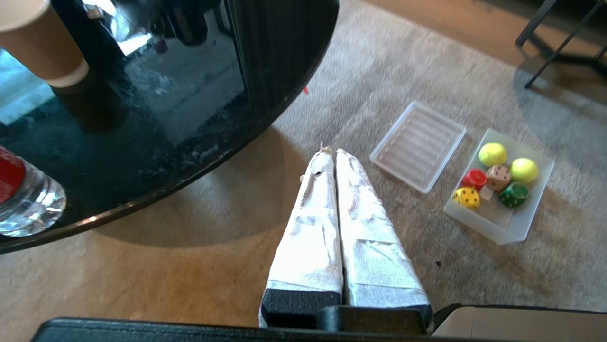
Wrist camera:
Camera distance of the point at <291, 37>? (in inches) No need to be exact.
19 in

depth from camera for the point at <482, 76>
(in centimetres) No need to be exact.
104 cm

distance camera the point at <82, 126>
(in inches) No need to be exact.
15 in

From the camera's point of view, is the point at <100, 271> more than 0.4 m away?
yep

